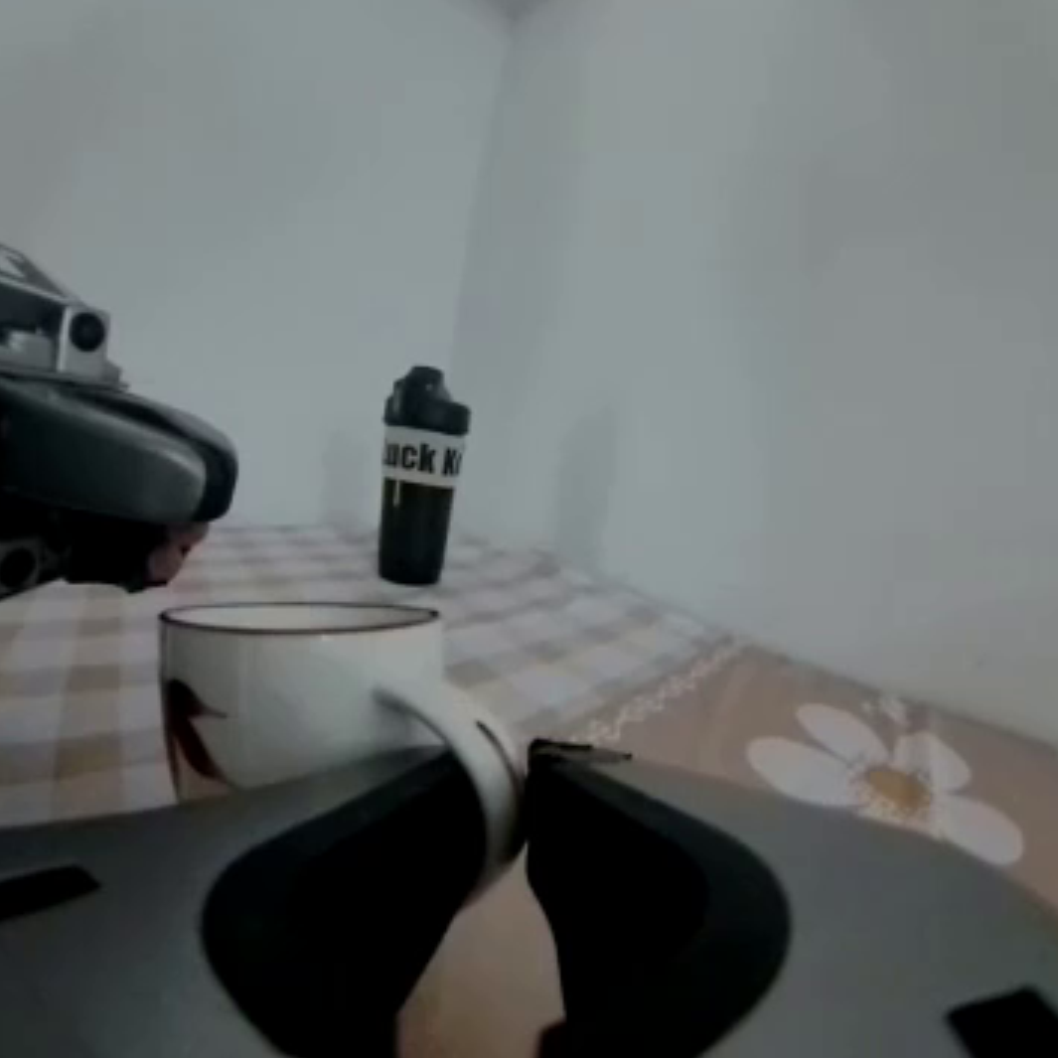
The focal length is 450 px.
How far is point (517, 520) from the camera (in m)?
0.664
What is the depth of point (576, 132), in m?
0.558
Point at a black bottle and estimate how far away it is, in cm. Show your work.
Pixel: (415, 478)
Edge pixels: (383, 474), (457, 478)
Apparent size = √((457 - 383)² + (478 - 474)²) = 74 px
Actual size ≈ 7.3 cm
Depth = focal length × actual size / apparent size = 450 × 7.3 / 74 = 44.4 cm
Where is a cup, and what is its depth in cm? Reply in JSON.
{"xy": [293, 683], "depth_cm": 9.0}
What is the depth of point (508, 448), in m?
0.674
